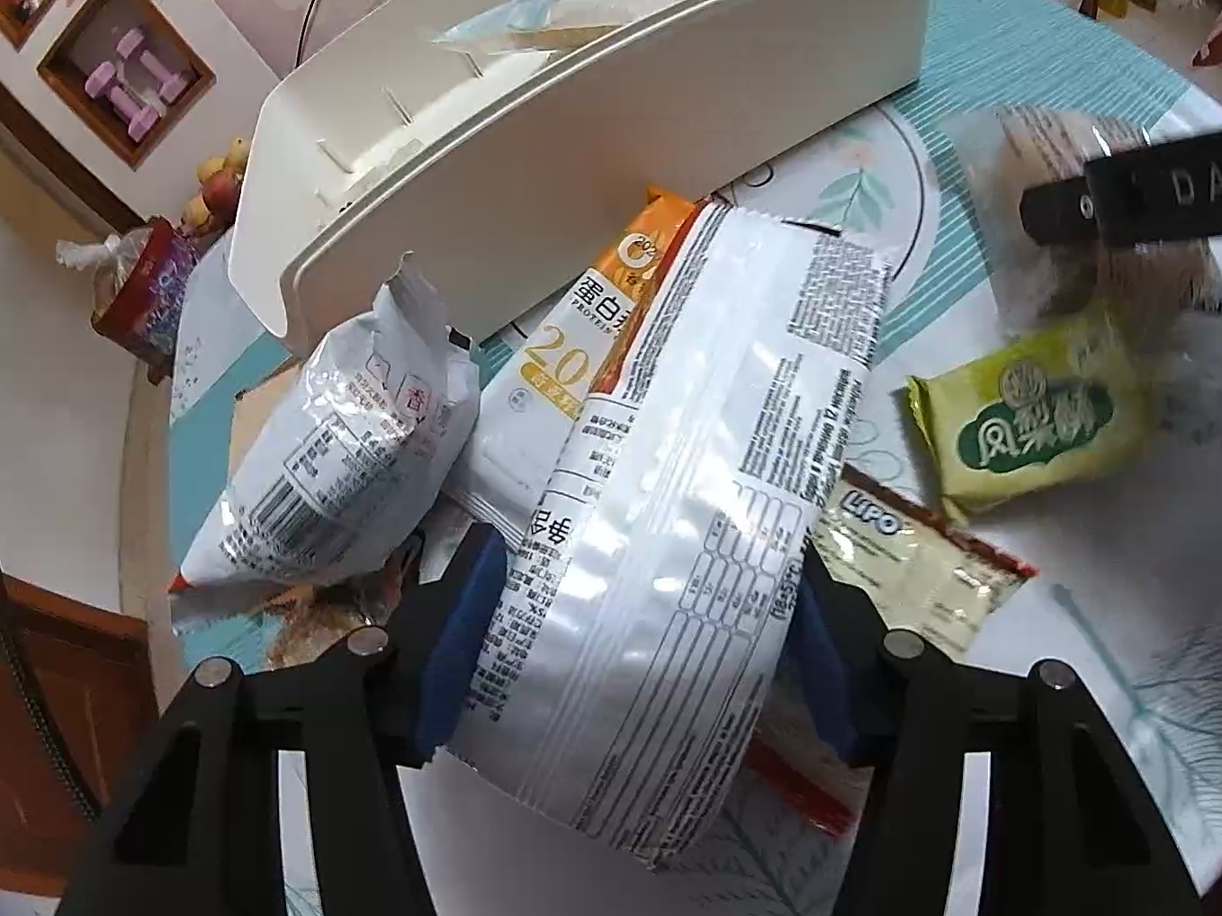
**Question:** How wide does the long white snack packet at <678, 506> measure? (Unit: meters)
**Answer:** 0.055 meters or so.

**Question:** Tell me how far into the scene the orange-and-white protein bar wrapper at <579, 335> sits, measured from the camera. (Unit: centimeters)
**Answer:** Around 18.1 centimeters.

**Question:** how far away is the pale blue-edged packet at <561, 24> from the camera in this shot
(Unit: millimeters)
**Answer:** Depth: 199 millimeters.

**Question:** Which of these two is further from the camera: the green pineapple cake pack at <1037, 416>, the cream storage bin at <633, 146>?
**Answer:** It would be the cream storage bin.

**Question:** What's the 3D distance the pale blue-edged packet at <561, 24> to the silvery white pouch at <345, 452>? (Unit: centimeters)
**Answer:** That's roughly 19.5 centimeters.

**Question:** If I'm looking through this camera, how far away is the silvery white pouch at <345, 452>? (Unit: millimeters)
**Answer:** The camera is 117 millimeters from the silvery white pouch at <345, 452>.

